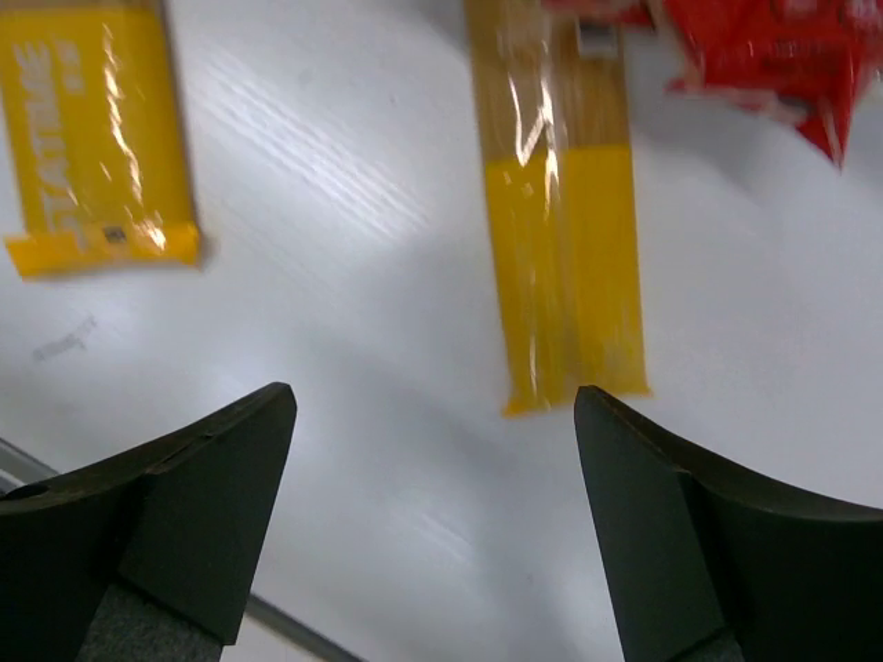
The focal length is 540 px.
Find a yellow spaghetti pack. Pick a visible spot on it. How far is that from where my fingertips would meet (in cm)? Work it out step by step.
Where the fingertips would meet: at (432, 396), depth ~ 14.9 cm
Yellow spaghetti pack: at (547, 72), depth ~ 28.0 cm
Forward = object depth - fingertip depth = 28.0 - 14.9 = 13.1 cm
Right of the fingertips ~ 5.4 cm
Down from the fingertips ~ -15.2 cm
Distance = sqrt(forward**2 + right**2 + down**2) = sqrt(13.1**2 + 5.4**2 + (-15.2)**2) = 20.8 cm
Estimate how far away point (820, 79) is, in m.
0.217
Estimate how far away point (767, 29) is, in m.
0.216
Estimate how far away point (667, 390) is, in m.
0.338
